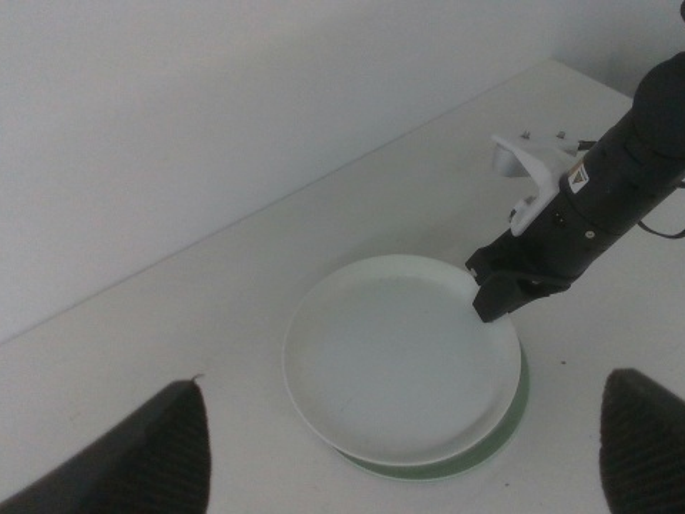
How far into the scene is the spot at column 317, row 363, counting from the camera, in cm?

Close to 57cm.

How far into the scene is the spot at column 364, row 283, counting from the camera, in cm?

Close to 62cm.

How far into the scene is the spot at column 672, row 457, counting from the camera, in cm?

Close to 9cm.

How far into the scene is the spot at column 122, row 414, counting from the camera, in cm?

Close to 56cm.

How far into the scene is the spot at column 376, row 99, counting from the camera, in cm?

Close to 72cm.

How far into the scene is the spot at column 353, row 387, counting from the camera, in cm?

Close to 55cm.

